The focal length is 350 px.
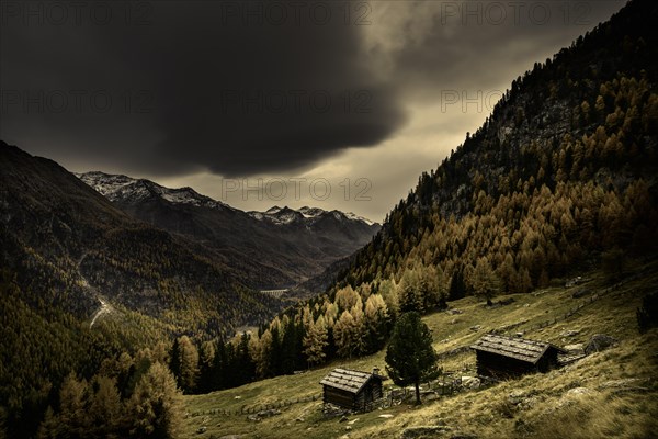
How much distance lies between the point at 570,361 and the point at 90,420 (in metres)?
60.1

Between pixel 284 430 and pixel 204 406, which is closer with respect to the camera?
pixel 284 430

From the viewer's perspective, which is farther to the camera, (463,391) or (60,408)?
(60,408)

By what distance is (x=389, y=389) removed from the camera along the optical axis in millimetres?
48781

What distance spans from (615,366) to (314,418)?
111 feet

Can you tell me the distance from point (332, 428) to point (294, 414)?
47.5ft

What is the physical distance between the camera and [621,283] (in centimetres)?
5691

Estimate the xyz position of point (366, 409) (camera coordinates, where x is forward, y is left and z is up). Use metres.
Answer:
(42.00, -4.54, -22.82)

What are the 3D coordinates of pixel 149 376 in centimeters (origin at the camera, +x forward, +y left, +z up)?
(5341, 2734, -2400)

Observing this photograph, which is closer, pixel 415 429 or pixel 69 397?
pixel 415 429

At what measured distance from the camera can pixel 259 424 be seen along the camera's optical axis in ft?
158

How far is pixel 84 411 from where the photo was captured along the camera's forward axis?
4997cm

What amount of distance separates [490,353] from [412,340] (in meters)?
8.33

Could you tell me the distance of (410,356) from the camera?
117 feet

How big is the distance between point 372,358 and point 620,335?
5213cm

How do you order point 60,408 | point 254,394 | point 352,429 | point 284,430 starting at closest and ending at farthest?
point 352,429, point 284,430, point 60,408, point 254,394

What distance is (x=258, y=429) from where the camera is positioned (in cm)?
4494

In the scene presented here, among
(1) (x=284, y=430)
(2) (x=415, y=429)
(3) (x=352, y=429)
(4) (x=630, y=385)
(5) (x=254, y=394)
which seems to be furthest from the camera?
(5) (x=254, y=394)

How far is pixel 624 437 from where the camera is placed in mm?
11734

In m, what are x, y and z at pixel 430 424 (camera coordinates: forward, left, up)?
(22.31, -6.46, -13.03)

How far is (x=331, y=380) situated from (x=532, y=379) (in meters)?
26.2

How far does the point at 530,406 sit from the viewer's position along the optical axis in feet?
63.4

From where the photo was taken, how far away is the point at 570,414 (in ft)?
50.2
